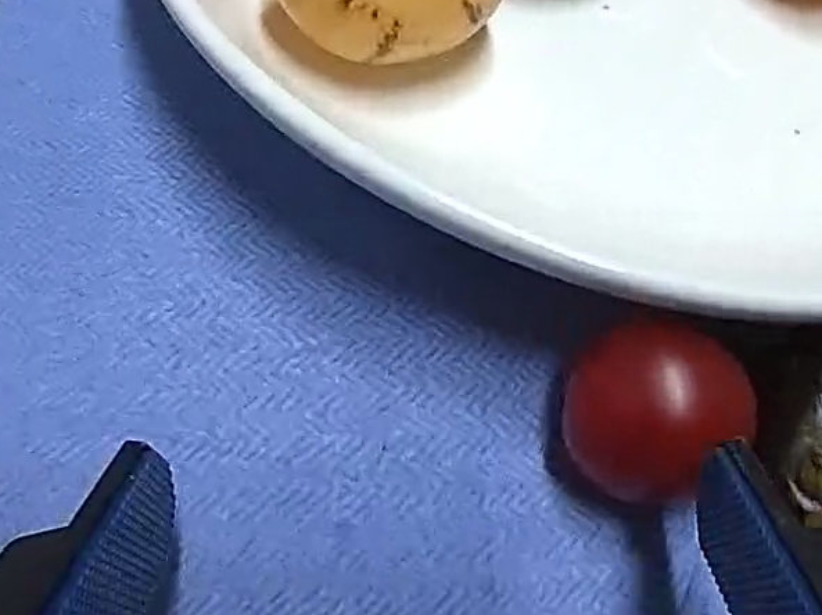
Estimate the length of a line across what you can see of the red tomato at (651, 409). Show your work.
True size ≈ 2.9 cm
Edges: (582, 474), (720, 345)
Size in the image = √((720 − 582)² + (474 − 345)²) = 189 px
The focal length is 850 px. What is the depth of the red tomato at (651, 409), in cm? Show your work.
Depth = focal length × true size ÷ size in the image = 850 × 2.9 ÷ 189 = 13.0 cm
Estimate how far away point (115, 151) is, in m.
0.17
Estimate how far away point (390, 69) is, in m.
0.17
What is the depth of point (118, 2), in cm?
18.7
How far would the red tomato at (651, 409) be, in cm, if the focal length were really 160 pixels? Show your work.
Depth = focal length × true size ÷ size in the image = 160 × 2.9 ÷ 189 = 2.5 cm
